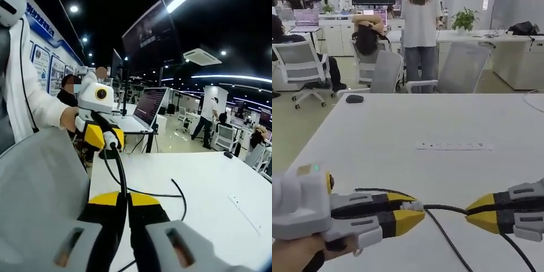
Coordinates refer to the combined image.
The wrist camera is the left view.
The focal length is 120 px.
Operator: Could you estimate how far pixel (x=165, y=192) is from the camera?
Robot: ~42.6cm.
Operator: Could you estimate how far pixel (x=82, y=200) is from the camera?
Robot: ~32.9cm.
Operator: Could you estimate how far the gland at (x=111, y=139) is from the camera?
Robot: ~17.7cm.
Operator: Could you estimate how far pixel (x=204, y=109) is from the camera?
Robot: ~321.8cm.
Operator: Could you estimate how far pixel (x=174, y=110) is from the camera?
Robot: ~568.9cm.
Operator: Could you estimate how far pixel (x=38, y=182) is from the camera?
Robot: ~19.4cm.
Operator: From the camera's point of view, is pixel (x=206, y=115) or pixel (x=129, y=188) farther away?
Robot: Pixel (x=206, y=115).
